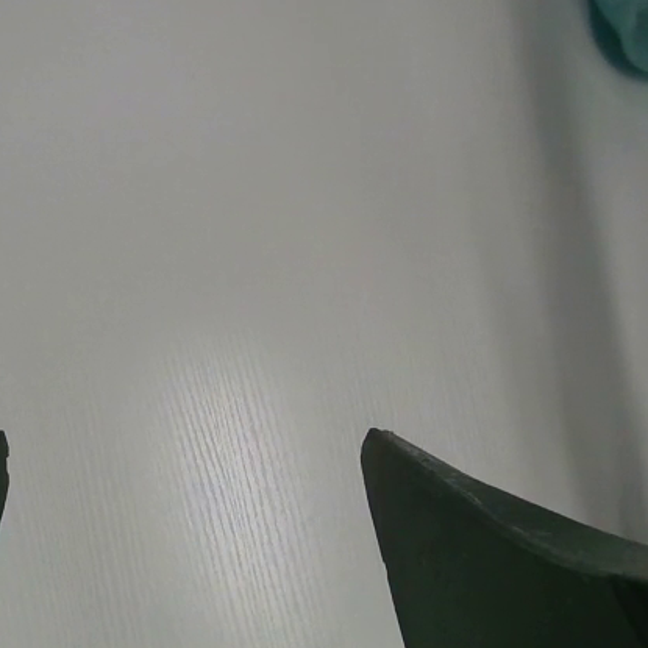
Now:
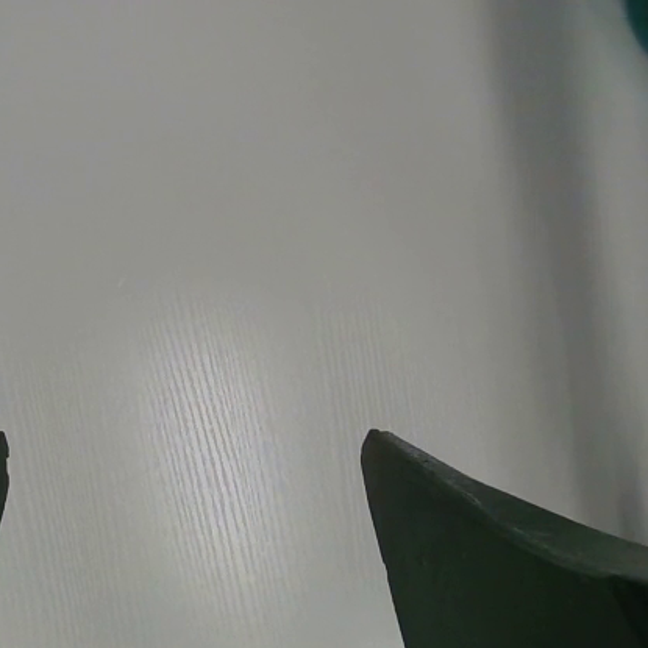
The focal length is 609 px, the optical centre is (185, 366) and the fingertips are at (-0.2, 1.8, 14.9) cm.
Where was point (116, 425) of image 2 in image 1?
[105, 433]
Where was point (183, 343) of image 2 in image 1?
[179, 354]
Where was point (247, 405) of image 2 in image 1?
[231, 413]
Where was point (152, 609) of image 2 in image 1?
[142, 615]
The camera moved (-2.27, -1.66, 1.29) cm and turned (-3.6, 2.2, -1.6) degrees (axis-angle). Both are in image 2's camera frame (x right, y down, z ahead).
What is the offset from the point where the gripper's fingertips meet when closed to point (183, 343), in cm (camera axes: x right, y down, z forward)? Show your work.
Match in image 1: (179, 354)
Lens distortion: small
Corrected for the turn = (179, 354) rotated by (3.6, -2.2, 1.6) degrees = (156, 315)
Shift in y = 315 - 343 = -28 px
Pixels from centre = 315 - 366 = -51 px
Depth = (focal length * move down - pixels from centre * move ahead) / shift = (609 * (-1.66) - (-51) * 1.29) / (-28) = (-1010.94 - (-65.79)) / (-28) = -945.15 / (-28) = 33.8 cm
Right of the camera = (x - centre x) * depth / focal length = (183 - 185) * 33.8 / 609 = -0.1 cm
Down from the camera = (y - centre y) * depth / focal length = (343 - 366) * 33.8 / 609 = -1.3 cm
Offset = (right, down, depth) - fingertips = (-0.1, -1.3, 33.8) - (-0.2, 1.8, 14.9) = (0.1, -3.1, 18.9) cm
Between the fingers? no
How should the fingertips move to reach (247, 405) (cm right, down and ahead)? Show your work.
Match in image 1: (231, 413)
Lens distortion: small
Corrected for the turn = (231, 413) rotated by (3.6, -2.2, 1.6) degrees = (207, 376)
Shift in x = 207 - 247 = -40 px
Pixels from centre = 207 - 185 = 22 px
Depth = (focal length * move right - pixels from centre * move ahead) / shift = (609 * (-2.27) - 22 * 1.29) / (-40) = (-1382.43 - 28.38) / (-40) = -1410.81 / (-40) = 35.3 cm
Right of the camera = (x - centre x) * depth / focal length = (247 - 185) * 35.3 / 609 = 3.6 cm
Down from the camera = (y - centre y) * depth / focal length = (405 - 366) * 35.3 / 609 = 2.3 cm
Offset = (right, down, depth) - fingertips = (3.6, 2.3, 35.3) - (-0.2, 1.8, 14.9) = (3.8, 0.5, 20.4) cm
Between the fingers? no
